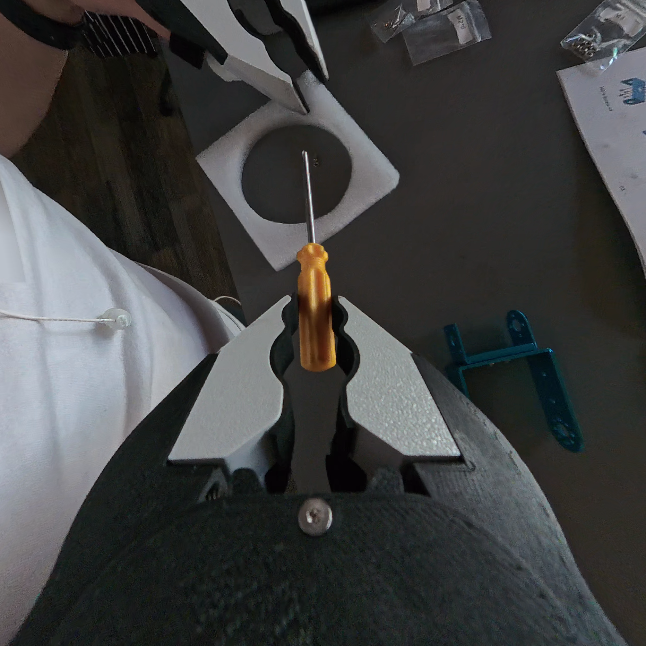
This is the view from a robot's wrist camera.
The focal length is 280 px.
the small screwdriver at <315, 313> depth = 13.7 cm
deeper object, the blue metal bracket at <547, 381> vs the white foam square at <368, 170> = The white foam square
pixel <104, 105> z distance from camera = 154.5 cm
pixel <494, 131> depth estimate = 21.4 cm
